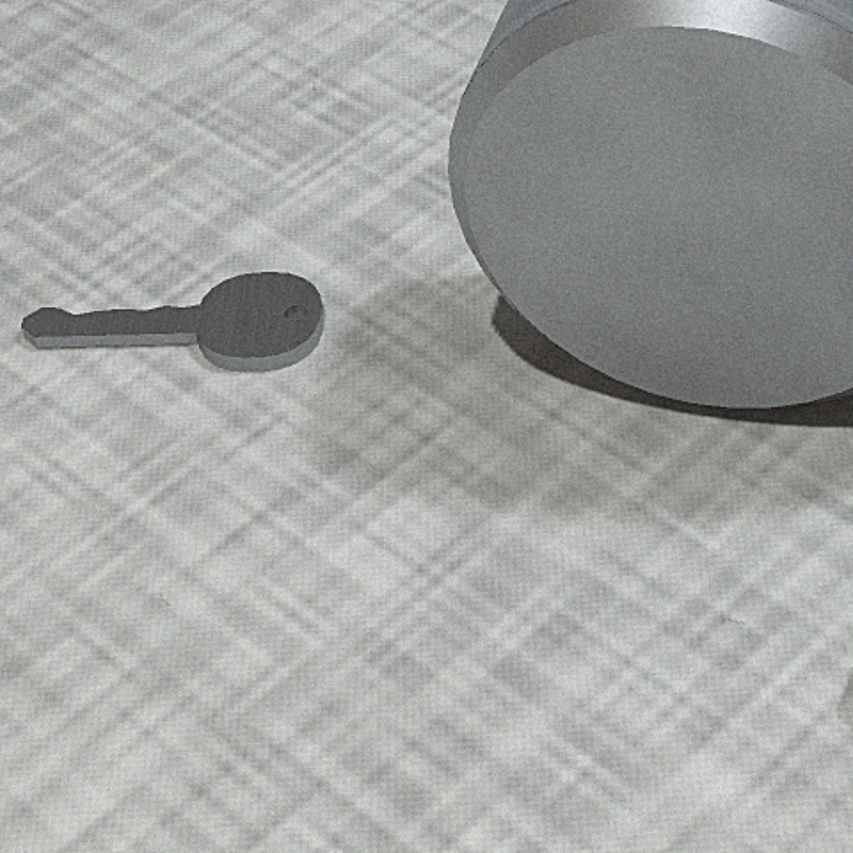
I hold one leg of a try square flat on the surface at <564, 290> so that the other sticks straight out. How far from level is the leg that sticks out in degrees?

approx. 0°

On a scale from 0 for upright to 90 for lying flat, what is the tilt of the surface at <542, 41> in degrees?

approx. 34°

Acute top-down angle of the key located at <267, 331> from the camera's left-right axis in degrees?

approx. 3°

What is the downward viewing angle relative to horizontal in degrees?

approx. 45°

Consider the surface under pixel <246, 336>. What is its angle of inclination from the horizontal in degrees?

approx. 0°

